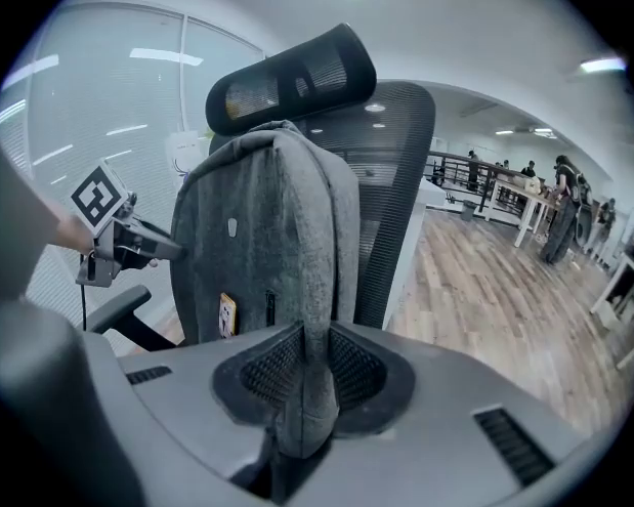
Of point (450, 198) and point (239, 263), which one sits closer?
point (239, 263)

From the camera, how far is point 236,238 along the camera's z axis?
155 mm

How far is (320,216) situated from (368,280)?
17.0 cm

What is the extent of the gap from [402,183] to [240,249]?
24.4 cm

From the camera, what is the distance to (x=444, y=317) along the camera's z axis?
77.9cm

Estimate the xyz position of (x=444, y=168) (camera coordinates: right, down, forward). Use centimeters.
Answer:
(275.8, -183.0, 252.7)

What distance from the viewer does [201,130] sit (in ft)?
1.639

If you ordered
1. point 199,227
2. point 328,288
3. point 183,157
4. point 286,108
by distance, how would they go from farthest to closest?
point 183,157, point 286,108, point 199,227, point 328,288

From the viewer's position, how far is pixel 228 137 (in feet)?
0.922

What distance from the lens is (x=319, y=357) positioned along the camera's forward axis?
97mm

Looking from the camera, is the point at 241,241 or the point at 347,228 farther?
the point at 241,241

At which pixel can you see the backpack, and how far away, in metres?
[264, 239], 0.141 metres

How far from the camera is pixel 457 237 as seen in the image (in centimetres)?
155.9

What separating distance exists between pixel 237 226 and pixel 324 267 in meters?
0.111

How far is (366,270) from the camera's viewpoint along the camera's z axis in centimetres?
23.9

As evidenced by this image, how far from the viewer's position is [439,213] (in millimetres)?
2234

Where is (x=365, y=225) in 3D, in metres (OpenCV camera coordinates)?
(0.078, -0.045, 0.242)

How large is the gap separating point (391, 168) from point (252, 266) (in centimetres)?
24.4
